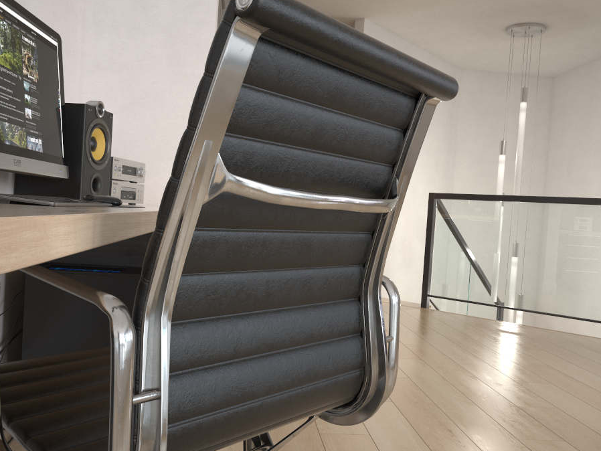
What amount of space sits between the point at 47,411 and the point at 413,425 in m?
1.63

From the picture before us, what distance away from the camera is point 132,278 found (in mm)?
1933

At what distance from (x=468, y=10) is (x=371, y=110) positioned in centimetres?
516

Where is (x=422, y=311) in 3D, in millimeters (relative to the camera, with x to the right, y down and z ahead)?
(1019, 718, 4967)

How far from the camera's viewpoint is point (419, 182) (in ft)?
22.8

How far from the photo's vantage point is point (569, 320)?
701 centimetres

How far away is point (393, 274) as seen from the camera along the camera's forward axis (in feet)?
21.7

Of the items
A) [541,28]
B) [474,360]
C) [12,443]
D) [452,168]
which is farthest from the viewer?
[452,168]

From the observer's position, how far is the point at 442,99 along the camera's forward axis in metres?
0.92

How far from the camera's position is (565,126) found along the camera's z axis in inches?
290

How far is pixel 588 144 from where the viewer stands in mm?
6858

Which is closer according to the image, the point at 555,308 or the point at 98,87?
the point at 98,87

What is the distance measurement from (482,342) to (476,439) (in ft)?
5.91

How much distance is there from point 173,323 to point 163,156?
2171 millimetres

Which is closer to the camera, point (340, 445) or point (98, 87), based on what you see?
point (340, 445)

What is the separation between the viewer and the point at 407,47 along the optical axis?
6535 mm

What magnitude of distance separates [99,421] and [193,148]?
1.52 feet

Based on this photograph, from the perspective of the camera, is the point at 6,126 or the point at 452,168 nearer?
the point at 6,126

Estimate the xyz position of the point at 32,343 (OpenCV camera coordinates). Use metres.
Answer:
(-0.87, 0.38, 1.91)

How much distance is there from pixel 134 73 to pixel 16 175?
0.95m

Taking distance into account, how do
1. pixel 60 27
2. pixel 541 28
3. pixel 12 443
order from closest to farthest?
pixel 12 443 → pixel 60 27 → pixel 541 28

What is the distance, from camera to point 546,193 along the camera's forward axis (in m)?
7.72

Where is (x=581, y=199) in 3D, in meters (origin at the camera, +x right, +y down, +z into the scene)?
(2.06, -0.19, 4.39)
